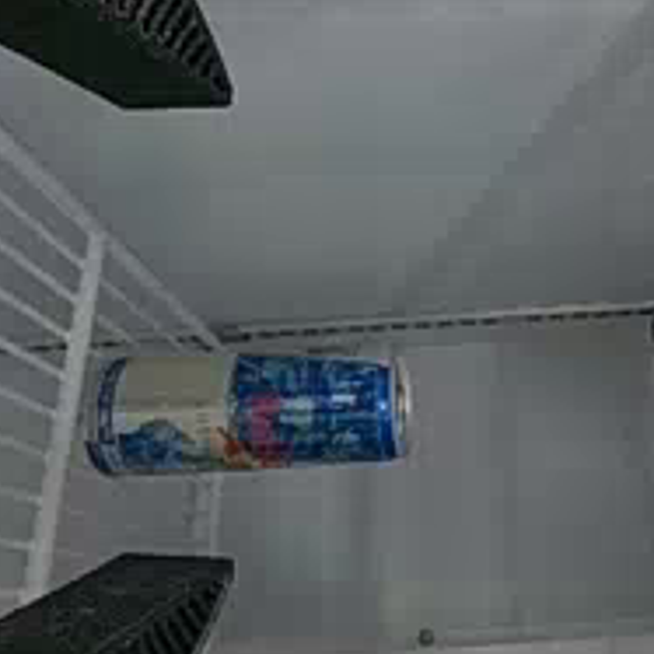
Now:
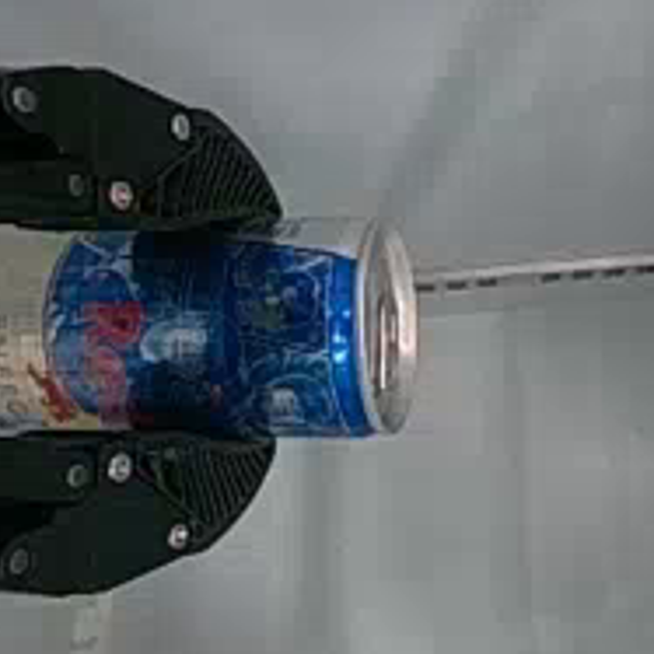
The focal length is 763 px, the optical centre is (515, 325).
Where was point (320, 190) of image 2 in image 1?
[384, 262]
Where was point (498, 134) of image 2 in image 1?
[506, 231]
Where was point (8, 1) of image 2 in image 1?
[236, 162]
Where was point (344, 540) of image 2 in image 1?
[380, 511]
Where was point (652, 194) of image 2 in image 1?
[605, 267]
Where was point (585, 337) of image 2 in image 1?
[557, 364]
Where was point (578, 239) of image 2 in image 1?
[554, 295]
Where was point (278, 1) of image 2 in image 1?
[389, 164]
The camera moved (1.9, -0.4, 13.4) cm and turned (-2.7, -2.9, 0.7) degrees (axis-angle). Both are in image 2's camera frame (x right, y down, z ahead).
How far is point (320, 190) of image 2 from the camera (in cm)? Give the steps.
In image 1: (384, 262)
Lens distortion: small
Without the rotation = (384, 262) rotated by (2.7, 2.9, -0.7) degrees = (422, 228)
Parallax in x = 422 - 320 = 102 px
Pixels from centre = 422 - 515 = -93 px
Depth = (focal length × move right - pixels from centre × move ahead) / parallax = (763 × 1.9 - (-93) × 13.4) / 102 = (1449.7 - (-1246.2)) / 102 = 2695.9 / 102 = 26.4 cm
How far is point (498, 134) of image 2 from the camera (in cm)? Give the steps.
In image 1: (506, 231)
Lens distortion: small
Without the rotation = (506, 231) rotated by (2.7, 2.9, -0.7) degrees = (543, 194)
Parallax in y = 194 - 134 = 60 px
Pixels from centre = 194 - 325 = -131 px
Depth = (focal length × move down - pixels from centre × move ahead) / parallax = (763 × (-0.4) - (-131) × 13.4) / 60 = (-305.2 - (-1755.4)) / 60 = 1450.2 / 60 = 24.2 cm
